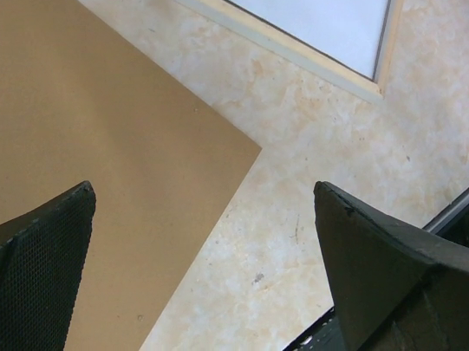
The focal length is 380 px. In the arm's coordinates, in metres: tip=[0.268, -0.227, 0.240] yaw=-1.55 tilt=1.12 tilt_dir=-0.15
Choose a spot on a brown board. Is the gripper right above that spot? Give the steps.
Brown board: at (0, 103)
Spot straight below the gripper: (126, 212)
Offset right in the picture ≈ -0.117 m
Offset up in the picture ≈ 0.093 m
Picture right, in the arm's axes = (cos(yaw), sin(yaw)) = (cos(-1.55), sin(-1.55)) = (0.021, -1.000)
Picture up, in the arm's axes = (-sin(yaw), cos(yaw)) = (1.000, 0.021)
Move = offset right · picture right + offset up · picture up = -0.117 · (0.021, -1.000) + 0.093 · (1.000, 0.021) = (0.091, 0.119) m
New position = tip + move = (0.268, -0.227) + (0.091, 0.119) = (0.359, -0.108) m
Length of the move = √(0.091² + 0.119²) = 0.150 m
Lined up (within 0.02 m)? 0.150 ≥ 0.02, so no
